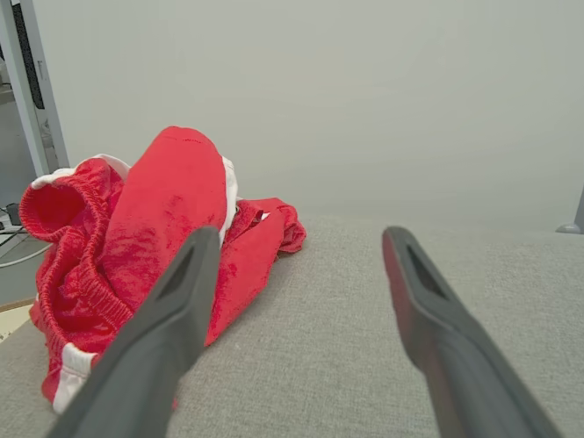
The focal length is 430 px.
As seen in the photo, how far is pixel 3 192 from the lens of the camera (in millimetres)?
1486

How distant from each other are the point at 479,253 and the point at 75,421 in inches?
15.79

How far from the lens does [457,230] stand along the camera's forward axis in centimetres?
45.9

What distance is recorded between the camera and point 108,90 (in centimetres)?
80.3

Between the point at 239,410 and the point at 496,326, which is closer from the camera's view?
the point at 239,410

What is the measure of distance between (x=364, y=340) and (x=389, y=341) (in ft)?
0.06

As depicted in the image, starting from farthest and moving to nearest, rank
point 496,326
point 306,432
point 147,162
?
point 147,162
point 496,326
point 306,432

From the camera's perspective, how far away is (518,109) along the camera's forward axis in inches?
26.06

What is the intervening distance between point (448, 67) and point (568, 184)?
0.29 metres

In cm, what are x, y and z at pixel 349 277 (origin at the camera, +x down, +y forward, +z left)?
(5.1, 37.4, -5.0)

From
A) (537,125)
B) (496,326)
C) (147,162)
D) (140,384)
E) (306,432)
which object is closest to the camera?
(140,384)

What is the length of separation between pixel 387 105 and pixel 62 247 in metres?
0.56

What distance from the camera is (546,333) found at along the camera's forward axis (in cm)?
29.3

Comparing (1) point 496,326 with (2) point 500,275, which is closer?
(1) point 496,326

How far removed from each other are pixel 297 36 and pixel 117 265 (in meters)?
0.53

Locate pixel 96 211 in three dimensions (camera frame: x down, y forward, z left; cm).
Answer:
(-0.5, 30.2, 13.4)

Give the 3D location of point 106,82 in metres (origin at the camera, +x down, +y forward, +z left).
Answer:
(-0.249, 0.796, 0.338)

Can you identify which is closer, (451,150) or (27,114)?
(451,150)

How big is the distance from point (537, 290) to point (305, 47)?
0.52 metres

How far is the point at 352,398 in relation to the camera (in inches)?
10.18

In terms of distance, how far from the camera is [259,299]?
352 mm

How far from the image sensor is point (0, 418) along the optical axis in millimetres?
270

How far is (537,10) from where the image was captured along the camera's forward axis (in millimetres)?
600
